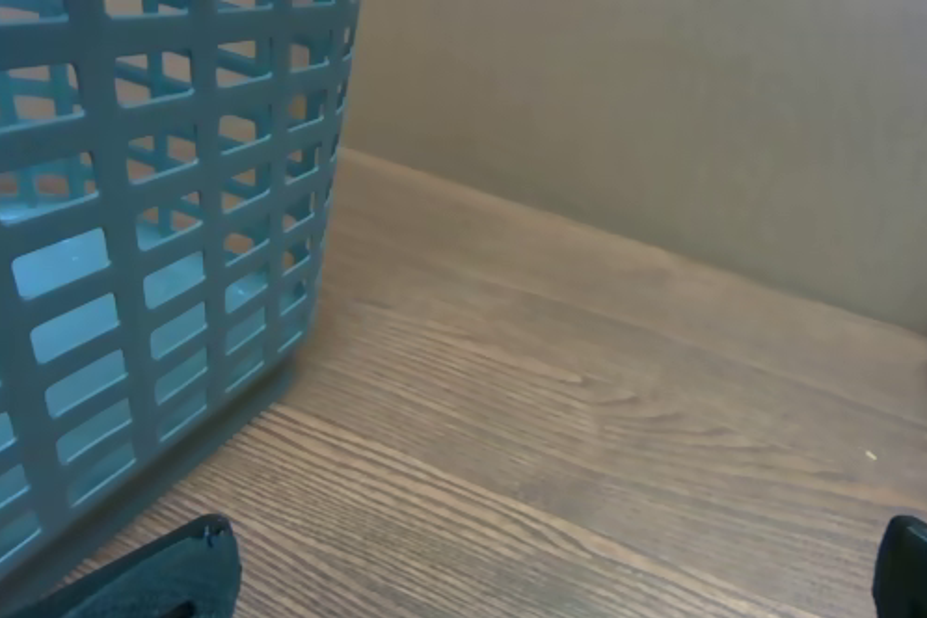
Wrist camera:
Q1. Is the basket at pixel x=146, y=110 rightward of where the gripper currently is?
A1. no

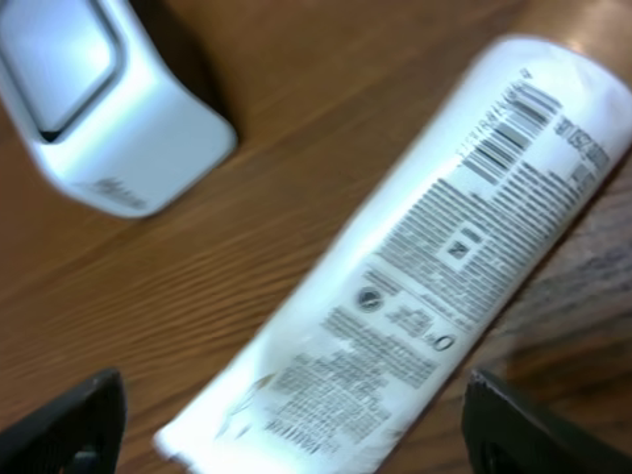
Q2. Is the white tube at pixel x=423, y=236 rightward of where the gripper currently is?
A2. yes

